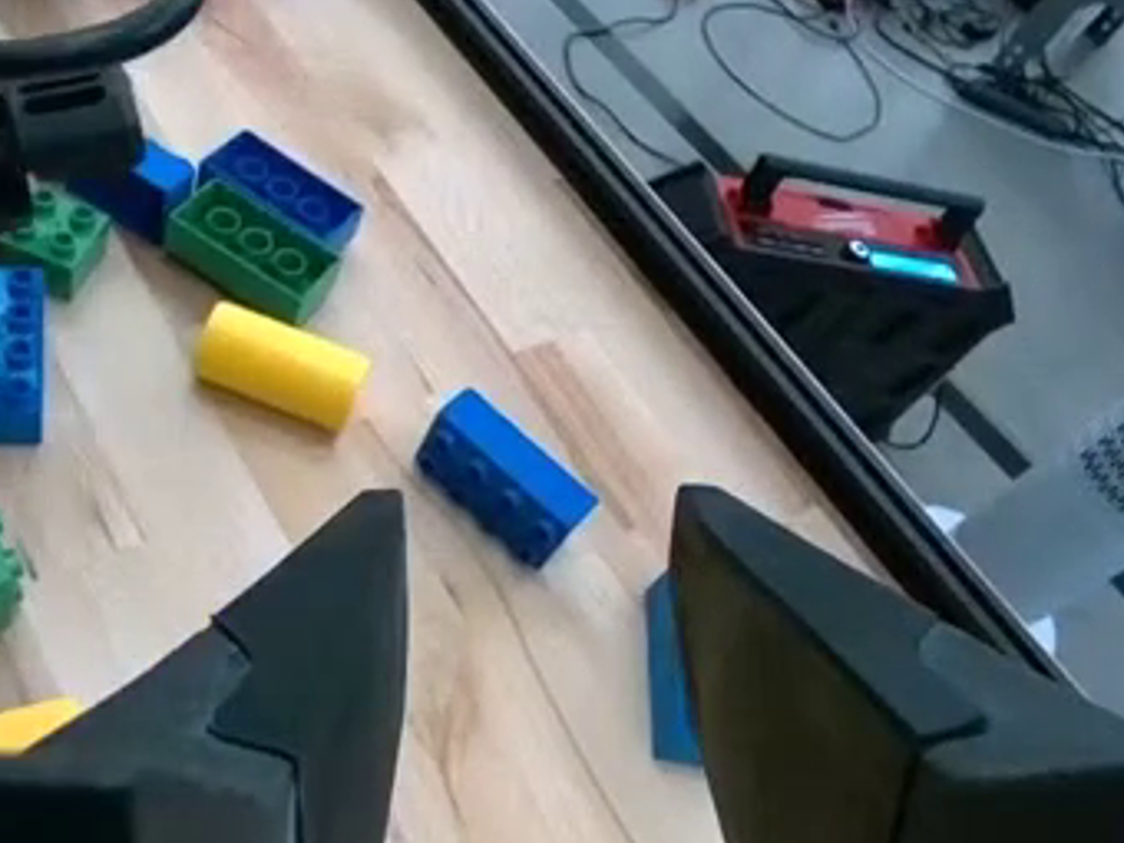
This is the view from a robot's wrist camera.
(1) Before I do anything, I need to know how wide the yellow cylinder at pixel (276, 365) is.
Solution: 3.0 centimetres
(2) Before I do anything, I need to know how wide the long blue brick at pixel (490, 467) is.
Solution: 3.5 centimetres
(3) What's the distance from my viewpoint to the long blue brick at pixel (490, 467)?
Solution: 38.6 centimetres
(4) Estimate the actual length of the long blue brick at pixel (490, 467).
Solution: 6.1 centimetres
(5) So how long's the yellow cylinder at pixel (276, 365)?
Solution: 5.9 centimetres
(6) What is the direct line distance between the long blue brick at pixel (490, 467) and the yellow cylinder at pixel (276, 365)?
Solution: 8.6 centimetres
